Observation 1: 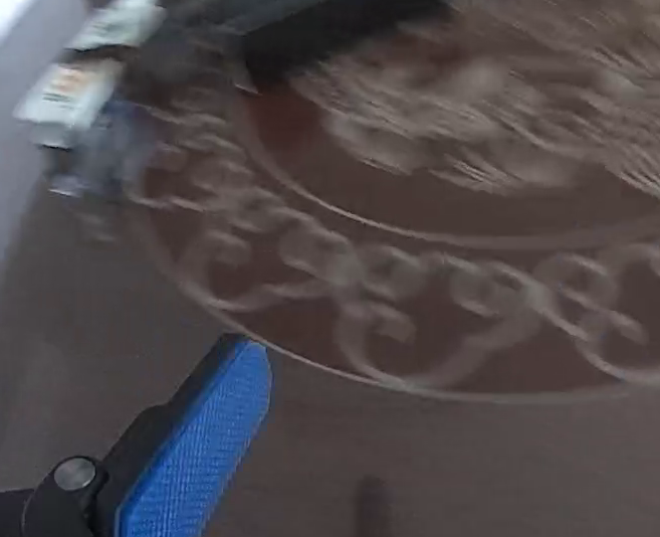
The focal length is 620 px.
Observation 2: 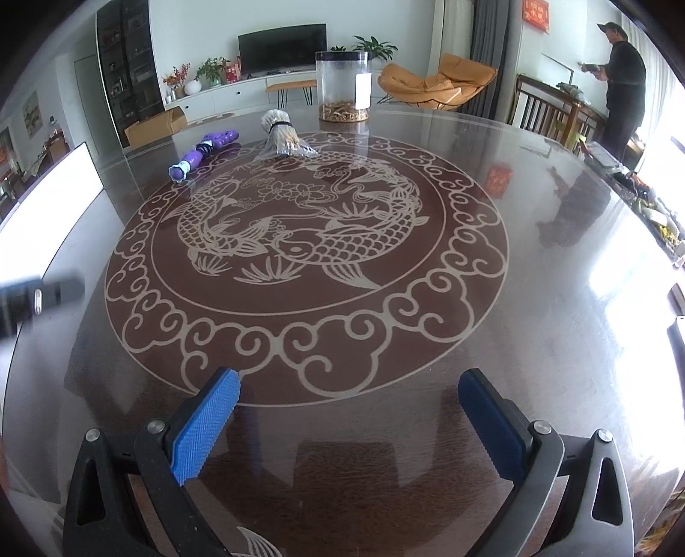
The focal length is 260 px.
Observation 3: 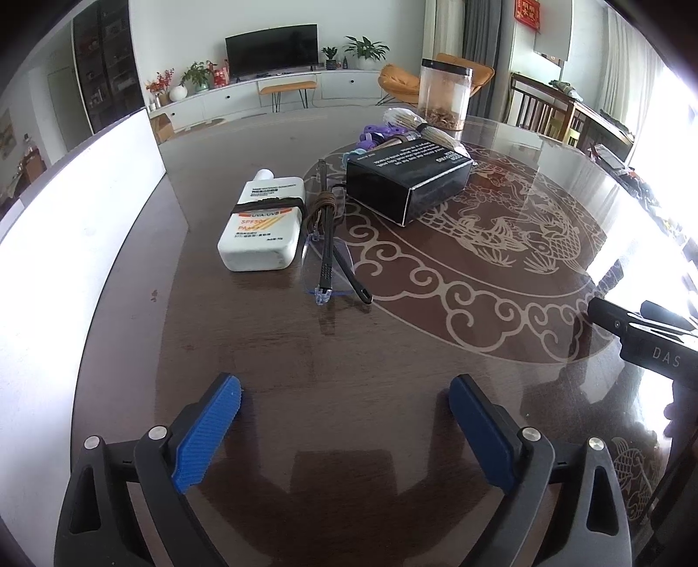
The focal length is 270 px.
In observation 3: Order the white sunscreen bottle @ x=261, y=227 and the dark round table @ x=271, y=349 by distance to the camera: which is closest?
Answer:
the dark round table
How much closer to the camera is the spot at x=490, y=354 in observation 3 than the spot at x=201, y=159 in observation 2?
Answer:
135 mm
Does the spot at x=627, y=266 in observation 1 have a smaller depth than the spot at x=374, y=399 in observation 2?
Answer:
nope
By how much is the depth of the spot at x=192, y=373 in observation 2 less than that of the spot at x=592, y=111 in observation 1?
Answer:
85 mm
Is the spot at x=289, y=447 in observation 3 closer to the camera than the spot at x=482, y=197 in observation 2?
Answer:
yep
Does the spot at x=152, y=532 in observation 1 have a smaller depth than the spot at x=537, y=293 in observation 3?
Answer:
yep
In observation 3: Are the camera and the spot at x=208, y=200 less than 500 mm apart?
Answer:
yep
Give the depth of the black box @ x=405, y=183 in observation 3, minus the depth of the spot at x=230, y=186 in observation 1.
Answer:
-70 mm
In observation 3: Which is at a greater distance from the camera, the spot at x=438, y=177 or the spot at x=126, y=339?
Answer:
the spot at x=438, y=177
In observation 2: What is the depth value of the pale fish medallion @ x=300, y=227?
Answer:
179 mm
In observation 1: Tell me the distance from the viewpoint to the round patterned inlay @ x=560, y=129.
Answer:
199 mm
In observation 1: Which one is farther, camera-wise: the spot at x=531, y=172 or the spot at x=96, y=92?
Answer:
the spot at x=96, y=92
